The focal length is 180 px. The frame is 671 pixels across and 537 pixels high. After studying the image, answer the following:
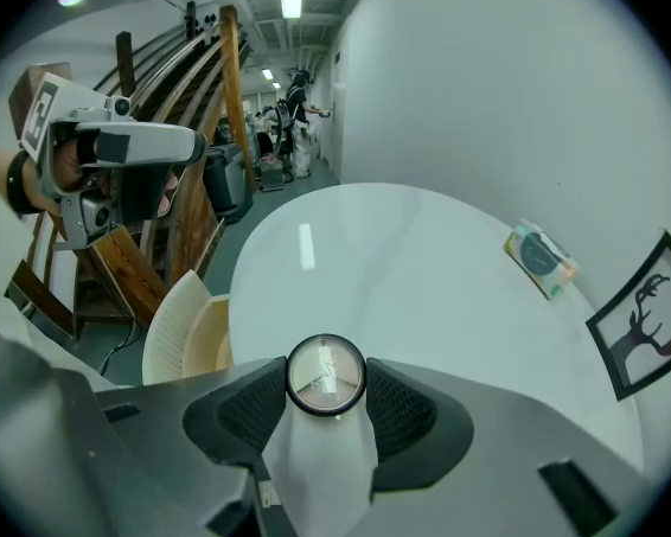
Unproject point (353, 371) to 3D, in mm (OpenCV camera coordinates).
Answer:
(11, 60, 95)

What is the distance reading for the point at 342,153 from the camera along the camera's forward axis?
2128mm

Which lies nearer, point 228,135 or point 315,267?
point 315,267

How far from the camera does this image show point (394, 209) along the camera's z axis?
315mm

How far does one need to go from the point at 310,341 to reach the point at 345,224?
0.204 meters

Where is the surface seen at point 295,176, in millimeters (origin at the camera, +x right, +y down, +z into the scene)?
(-626, -1486, 2639)

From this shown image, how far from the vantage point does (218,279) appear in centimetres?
114.1

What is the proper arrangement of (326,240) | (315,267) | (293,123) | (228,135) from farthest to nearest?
(293,123) → (228,135) → (326,240) → (315,267)

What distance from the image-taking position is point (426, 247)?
0.239m

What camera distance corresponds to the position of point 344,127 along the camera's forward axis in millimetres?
1876

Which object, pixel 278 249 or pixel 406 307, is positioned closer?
pixel 406 307

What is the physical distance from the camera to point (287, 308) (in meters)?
0.164

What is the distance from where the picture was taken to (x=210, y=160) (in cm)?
121.0

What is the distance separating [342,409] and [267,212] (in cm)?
198.2

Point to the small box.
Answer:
(541, 260)

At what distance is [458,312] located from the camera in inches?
6.50

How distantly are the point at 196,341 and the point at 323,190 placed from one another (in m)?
0.395

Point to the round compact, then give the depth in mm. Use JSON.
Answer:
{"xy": [326, 376], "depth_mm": 94}

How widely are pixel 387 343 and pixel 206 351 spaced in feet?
1.135
